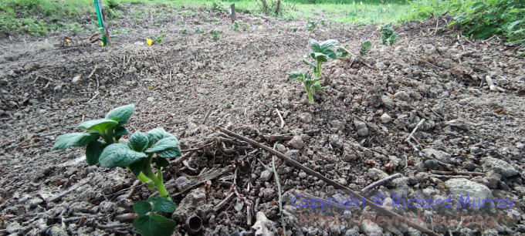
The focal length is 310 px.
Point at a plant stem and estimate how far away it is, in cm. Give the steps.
Pixel: (156, 178)
Edges: (147, 156), (167, 197)
Size in pixels = √((167 - 147)² + (197 - 156)²) = 46 px
Physical size ≈ 5.2 cm
Depth = focal length × physical size / size in pixels = 310 × 5.2 / 46 = 35.0 cm
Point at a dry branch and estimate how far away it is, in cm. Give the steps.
Pixel: (381, 183)
Edges: (361, 191), (400, 173)
Size in pixels = √((400 - 361)² + (191 - 173)²) = 43 px
Physical size ≈ 5.5 cm
Depth = focal length × physical size / size in pixels = 310 × 5.5 / 43 = 39.7 cm
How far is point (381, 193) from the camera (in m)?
0.388
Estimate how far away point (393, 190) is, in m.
0.396
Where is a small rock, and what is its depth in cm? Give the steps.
Pixel: (468, 189)
Edges: (445, 183), (492, 195)
Size in pixels = √((492 - 445)² + (195 - 183)²) = 49 px
Physical size ≈ 6.0 cm
Depth = focal length × physical size / size in pixels = 310 × 6.0 / 49 = 38.0 cm
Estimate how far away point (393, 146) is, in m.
0.474
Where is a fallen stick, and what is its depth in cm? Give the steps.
Pixel: (458, 173)
Edges: (430, 172), (485, 173)
Size in pixels = √((485 - 430)² + (173 - 172)²) = 55 px
Physical size ≈ 7.5 cm
Depth = focal length × physical size / size in pixels = 310 × 7.5 / 55 = 42.3 cm
